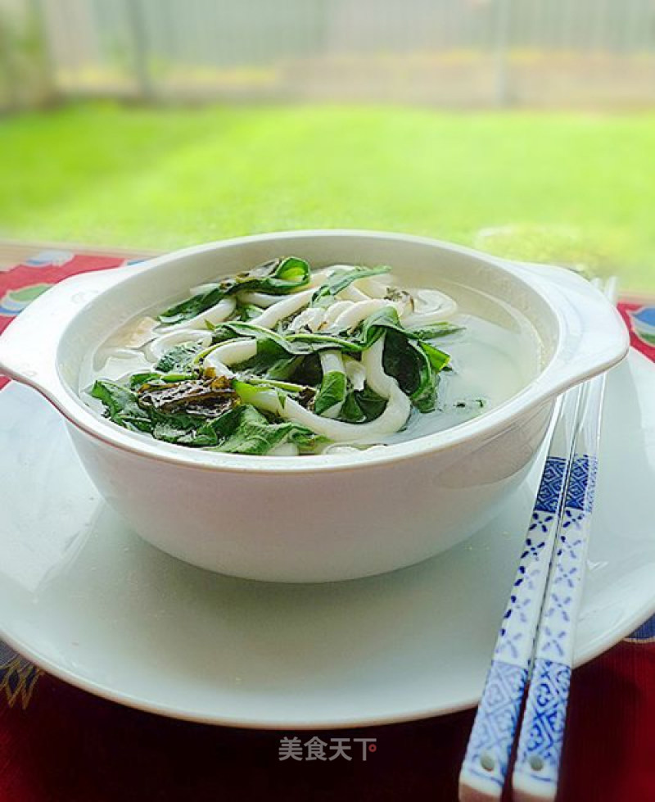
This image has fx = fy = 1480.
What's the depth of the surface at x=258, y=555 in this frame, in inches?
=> 17.6in or so.
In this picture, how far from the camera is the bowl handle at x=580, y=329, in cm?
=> Depth: 49.5cm.
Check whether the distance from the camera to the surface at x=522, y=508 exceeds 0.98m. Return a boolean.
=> False
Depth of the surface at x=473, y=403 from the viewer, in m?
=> 0.503m.
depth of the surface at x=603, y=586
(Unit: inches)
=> I'd estimate 18.1in.
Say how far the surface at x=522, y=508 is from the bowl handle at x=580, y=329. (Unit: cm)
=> Close to 6.4cm.
